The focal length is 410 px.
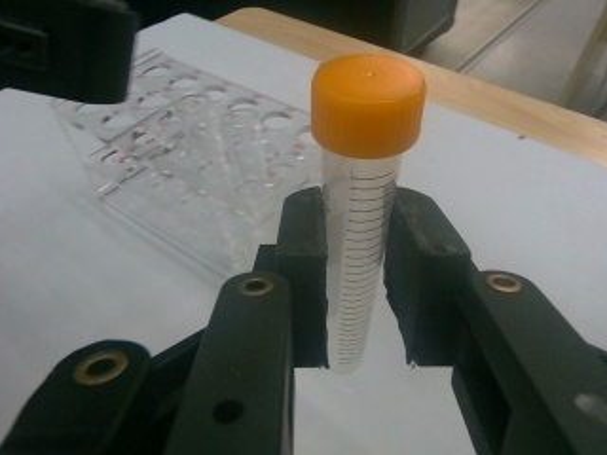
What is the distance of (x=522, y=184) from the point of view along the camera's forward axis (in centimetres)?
28.7

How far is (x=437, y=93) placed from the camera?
1.333 ft

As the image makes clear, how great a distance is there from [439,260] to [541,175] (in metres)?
0.27

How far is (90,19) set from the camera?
0.09 meters

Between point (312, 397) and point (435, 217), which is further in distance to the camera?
point (312, 397)

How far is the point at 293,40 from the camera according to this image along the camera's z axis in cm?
48.5

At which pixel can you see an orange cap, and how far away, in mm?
[367, 105], 61 mm

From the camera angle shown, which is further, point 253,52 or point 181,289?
point 253,52

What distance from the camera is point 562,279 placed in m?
0.23

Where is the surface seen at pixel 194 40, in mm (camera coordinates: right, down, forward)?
(-115, -199, 443)

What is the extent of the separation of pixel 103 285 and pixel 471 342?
22.3 cm

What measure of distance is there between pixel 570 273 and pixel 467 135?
138mm

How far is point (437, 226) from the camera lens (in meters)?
0.08

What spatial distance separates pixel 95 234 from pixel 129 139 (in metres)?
0.08

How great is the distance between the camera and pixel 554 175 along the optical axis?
29.3 centimetres

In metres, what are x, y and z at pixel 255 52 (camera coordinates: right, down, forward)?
(-0.049, -0.180, 0.425)

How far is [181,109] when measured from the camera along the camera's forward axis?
23.6cm

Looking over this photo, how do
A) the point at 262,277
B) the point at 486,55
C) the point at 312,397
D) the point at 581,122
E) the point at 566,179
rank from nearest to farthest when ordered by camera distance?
the point at 262,277
the point at 312,397
the point at 566,179
the point at 581,122
the point at 486,55
